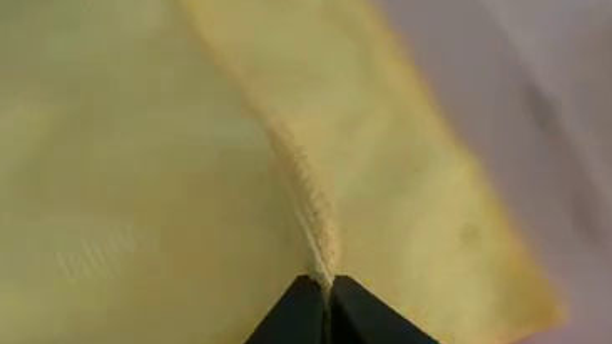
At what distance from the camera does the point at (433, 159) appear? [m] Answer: 0.158 m
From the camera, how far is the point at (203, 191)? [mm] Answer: 141 mm
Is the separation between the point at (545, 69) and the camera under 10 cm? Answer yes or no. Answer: No
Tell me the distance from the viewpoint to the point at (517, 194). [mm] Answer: 167 mm
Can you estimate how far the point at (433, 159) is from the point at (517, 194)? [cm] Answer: 3.0 cm
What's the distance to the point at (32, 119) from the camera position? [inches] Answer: 5.7 in
